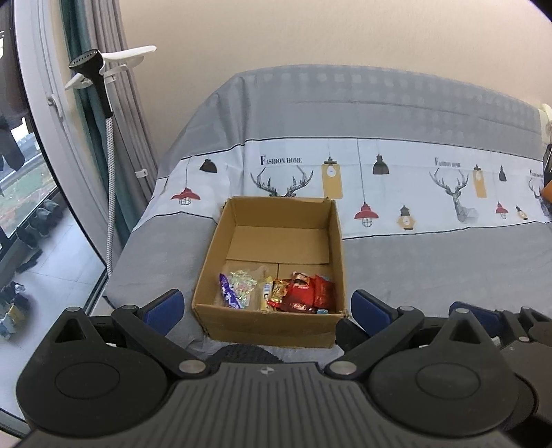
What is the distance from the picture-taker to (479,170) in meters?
0.737

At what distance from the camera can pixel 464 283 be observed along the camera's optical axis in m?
0.557

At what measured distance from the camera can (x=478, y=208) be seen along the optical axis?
2.360 feet

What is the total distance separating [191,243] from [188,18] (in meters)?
0.904

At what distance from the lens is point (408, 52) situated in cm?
69.8

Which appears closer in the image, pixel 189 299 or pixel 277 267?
pixel 189 299

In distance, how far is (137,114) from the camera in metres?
0.966

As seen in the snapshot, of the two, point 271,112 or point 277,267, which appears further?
point 271,112

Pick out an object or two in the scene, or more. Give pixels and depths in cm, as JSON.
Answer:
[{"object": "garment steamer", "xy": [89, 64], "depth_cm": 51.8}, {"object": "bed", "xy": [431, 261], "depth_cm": 62.8}, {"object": "cardboard box", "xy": [272, 261], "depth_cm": 65.2}]

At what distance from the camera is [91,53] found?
0.494 m

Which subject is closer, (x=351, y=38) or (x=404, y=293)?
(x=404, y=293)

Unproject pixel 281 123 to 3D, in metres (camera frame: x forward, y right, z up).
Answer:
(0.775, 0.023, 0.349)

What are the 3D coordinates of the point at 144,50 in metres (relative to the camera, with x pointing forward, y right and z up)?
(0.588, -0.408, 0.574)

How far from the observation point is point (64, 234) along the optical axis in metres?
1.713

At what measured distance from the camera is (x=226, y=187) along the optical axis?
751 millimetres

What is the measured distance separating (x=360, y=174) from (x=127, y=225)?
3.226 ft

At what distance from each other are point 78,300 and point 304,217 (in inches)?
58.97

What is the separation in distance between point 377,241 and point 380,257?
0.206 ft
